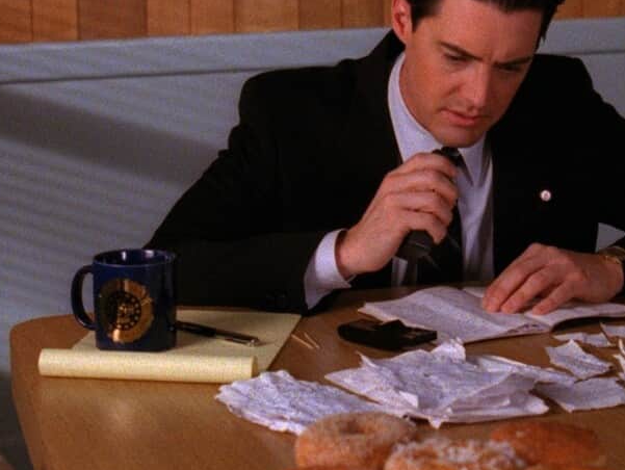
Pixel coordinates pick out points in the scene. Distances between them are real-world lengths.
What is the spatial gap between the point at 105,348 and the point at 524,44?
2.60 ft

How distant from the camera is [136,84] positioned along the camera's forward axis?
3.82 metres

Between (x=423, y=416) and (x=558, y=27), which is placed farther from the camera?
(x=558, y=27)

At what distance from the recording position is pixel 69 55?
3749mm

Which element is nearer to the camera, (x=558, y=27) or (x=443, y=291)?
(x=443, y=291)

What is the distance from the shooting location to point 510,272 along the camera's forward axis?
2.20m

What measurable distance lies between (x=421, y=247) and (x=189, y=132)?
1.75m

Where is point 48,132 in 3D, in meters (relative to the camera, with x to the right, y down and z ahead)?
(-0.58, -0.22, 3.79)

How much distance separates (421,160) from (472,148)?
18.3 inches

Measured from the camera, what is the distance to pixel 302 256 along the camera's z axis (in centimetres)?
225

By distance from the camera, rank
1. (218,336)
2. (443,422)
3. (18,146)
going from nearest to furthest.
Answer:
(443,422)
(218,336)
(18,146)

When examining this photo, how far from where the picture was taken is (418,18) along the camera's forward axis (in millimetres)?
2493

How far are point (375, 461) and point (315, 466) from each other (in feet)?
0.18

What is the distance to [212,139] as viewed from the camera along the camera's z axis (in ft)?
12.8

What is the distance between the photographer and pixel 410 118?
8.69 feet

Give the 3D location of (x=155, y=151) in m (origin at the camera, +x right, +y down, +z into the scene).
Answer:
(-0.35, -0.19, 3.88)

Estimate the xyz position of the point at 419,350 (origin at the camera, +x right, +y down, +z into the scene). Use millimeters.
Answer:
(125, 136, 1996)

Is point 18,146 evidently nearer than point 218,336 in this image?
No

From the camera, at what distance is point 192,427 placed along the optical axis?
1775 millimetres

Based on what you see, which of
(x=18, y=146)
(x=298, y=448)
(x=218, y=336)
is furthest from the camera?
(x=18, y=146)

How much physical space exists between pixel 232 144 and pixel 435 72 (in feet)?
1.12

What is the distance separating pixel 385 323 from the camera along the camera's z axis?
214 centimetres

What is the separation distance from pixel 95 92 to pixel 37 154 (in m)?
0.19
